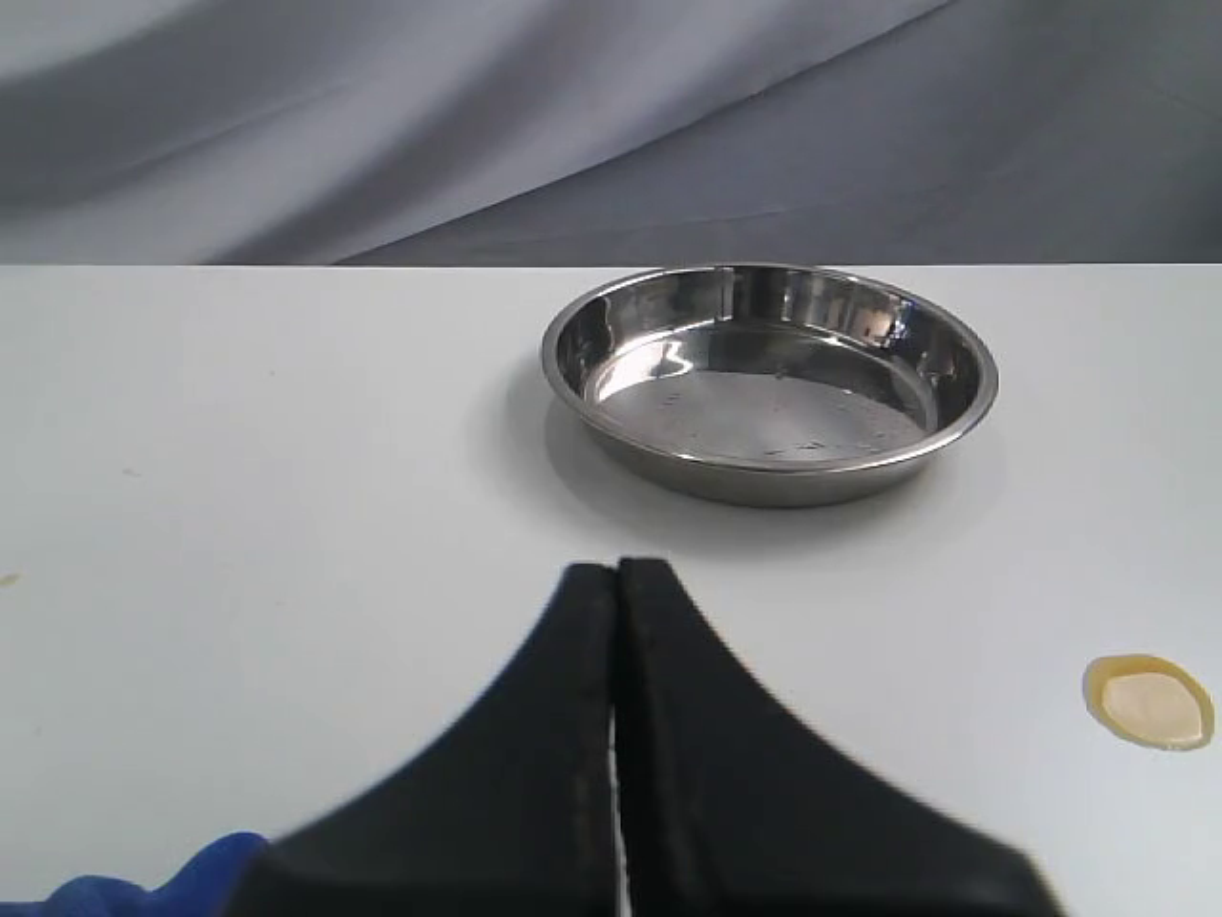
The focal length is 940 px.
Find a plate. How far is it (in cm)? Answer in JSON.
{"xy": [774, 377], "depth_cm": 55.6}
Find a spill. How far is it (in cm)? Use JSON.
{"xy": [1148, 700], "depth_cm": 34.4}
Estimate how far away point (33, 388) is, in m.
0.549
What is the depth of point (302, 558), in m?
0.418
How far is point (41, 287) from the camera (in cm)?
67.0
